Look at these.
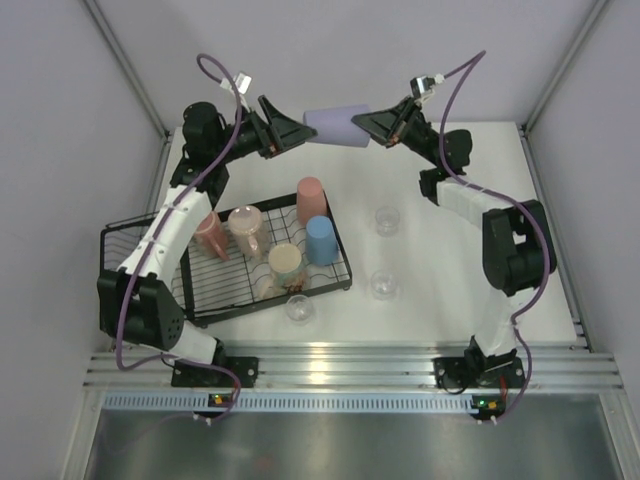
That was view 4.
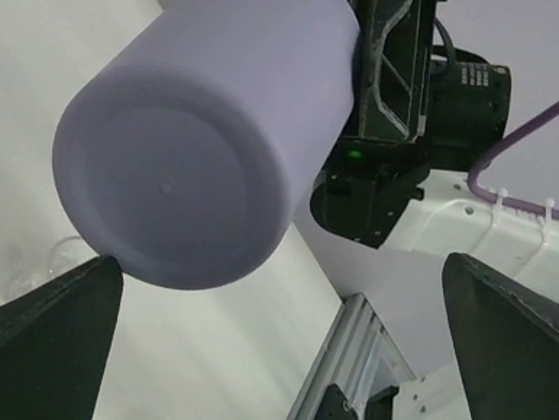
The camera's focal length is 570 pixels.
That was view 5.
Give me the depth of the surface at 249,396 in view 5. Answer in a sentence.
I'd say 25.9 inches.

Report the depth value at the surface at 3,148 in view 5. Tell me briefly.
20.2 inches or so.

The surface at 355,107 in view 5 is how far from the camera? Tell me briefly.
9.0 inches, roughly.

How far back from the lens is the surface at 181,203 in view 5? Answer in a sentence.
The depth is 5.4 inches.

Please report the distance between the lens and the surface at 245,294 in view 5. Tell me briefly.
28.4 inches, roughly.

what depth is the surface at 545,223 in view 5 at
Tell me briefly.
About 16.6 inches from the camera.

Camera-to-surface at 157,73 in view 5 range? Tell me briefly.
Estimated at 5.0 inches.

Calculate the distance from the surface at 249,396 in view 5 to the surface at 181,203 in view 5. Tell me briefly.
Around 22.3 inches.

